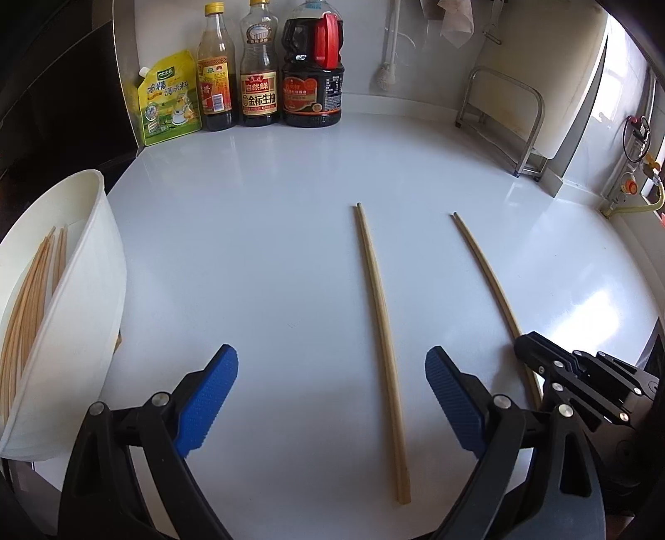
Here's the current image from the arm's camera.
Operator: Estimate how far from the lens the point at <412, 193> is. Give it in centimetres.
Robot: 26.0 cm
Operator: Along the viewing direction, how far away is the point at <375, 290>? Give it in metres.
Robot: 0.179 m
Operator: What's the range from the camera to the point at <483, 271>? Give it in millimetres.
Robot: 200 mm
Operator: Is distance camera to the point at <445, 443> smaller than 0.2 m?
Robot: yes
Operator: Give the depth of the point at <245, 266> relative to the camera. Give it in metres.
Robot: 0.188 m
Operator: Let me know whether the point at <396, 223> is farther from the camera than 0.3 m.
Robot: no
